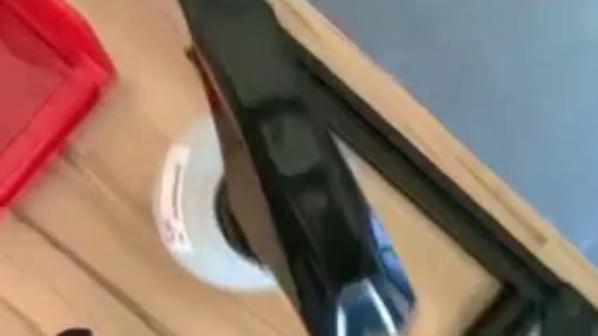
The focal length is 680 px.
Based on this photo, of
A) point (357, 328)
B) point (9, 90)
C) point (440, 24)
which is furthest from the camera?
point (440, 24)

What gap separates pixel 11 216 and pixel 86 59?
0.100 meters

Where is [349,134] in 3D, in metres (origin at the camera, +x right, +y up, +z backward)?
(0.026, 0.017, -0.371)

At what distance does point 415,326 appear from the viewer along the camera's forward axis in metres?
0.385

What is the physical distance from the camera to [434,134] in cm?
38.5

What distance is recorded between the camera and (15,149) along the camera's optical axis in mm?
300

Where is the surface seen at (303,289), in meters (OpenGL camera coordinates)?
(0.001, -0.026, -0.143)

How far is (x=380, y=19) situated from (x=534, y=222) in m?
1.027

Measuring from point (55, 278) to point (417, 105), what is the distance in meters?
0.217

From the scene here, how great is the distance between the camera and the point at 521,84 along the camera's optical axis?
4.674 ft

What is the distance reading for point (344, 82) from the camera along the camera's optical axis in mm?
374

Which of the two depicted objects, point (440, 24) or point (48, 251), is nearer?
point (48, 251)

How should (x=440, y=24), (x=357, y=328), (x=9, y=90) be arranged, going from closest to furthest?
(x=357, y=328) → (x=9, y=90) → (x=440, y=24)

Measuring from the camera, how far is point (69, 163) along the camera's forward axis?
35.1cm

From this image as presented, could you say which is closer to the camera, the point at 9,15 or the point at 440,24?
the point at 9,15

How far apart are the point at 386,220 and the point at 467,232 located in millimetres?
44

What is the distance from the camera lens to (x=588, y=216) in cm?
144.6

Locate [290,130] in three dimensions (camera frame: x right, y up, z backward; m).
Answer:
(-0.002, 0.008, -0.145)

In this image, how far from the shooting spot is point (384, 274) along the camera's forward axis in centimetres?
14.0

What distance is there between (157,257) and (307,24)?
14.8 cm

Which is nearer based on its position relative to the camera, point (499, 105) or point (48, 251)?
point (48, 251)

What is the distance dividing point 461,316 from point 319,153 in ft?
0.895

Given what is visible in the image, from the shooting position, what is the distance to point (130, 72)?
1.177 ft
